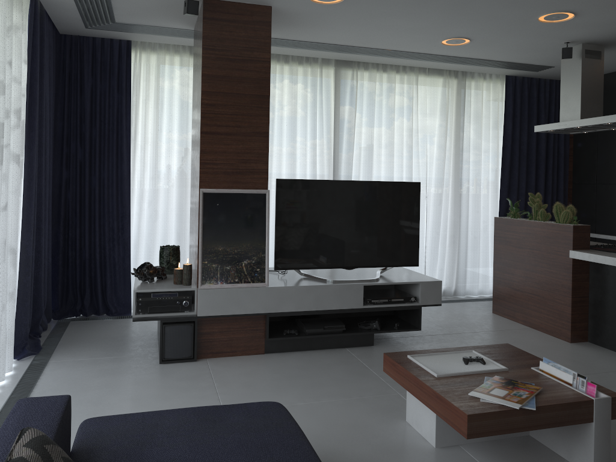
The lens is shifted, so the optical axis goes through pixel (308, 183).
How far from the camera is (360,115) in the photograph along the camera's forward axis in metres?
5.68

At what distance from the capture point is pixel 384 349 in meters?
4.08

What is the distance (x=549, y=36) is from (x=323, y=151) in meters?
2.35

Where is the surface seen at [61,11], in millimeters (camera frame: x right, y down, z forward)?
(-1914, -1335, 4128)

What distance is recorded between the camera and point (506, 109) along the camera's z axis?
20.2ft

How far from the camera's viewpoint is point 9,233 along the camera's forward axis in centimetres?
339

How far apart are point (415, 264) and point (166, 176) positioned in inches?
98.3

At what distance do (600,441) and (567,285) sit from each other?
7.36 feet

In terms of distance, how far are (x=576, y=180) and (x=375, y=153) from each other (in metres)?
2.51

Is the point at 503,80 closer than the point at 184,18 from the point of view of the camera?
No

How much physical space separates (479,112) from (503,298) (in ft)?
6.98

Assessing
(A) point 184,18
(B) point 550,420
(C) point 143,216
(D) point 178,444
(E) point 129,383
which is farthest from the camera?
(C) point 143,216

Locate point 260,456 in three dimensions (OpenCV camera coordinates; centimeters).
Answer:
(-16, 93, 182)

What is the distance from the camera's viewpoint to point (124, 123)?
4.93m

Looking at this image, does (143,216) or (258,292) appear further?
(143,216)

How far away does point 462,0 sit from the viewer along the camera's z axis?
145 inches

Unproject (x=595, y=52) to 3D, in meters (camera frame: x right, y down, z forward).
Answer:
(2.57, -1.18, 4.75)

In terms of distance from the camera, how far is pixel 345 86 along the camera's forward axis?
18.5 feet

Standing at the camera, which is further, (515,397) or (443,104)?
(443,104)

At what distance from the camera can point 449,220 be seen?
19.8 ft

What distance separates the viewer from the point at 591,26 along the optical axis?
4208 millimetres

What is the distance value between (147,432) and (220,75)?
8.13 feet

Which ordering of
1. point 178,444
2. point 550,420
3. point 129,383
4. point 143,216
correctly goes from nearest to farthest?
point 178,444, point 550,420, point 129,383, point 143,216
